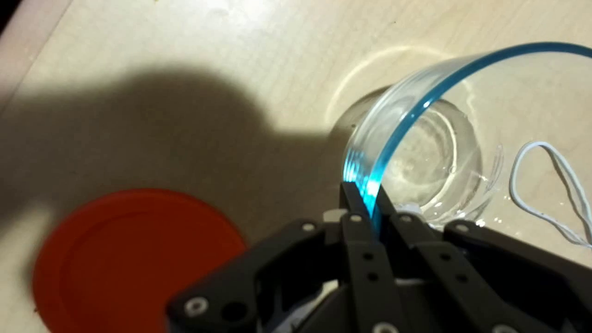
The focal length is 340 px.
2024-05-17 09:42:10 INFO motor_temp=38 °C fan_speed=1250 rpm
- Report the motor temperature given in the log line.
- 38 °C
- Taking depth into account, what's the distance between pixel (132, 15) and the orange lid at pixel (138, 263)?
- Close to 17.4 cm.
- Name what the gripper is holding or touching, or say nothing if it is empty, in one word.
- Bowl
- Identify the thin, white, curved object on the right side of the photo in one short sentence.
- It is a piece of white cord or string.
- Is it more than 10 cm from the camera to pixel (132, 15)? Write 1 for yes and 0 for no.
- 1
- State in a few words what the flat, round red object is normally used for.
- Covering a container
- please estimate depth for pixel (496, 33)
- I'd estimate 27.3 cm.
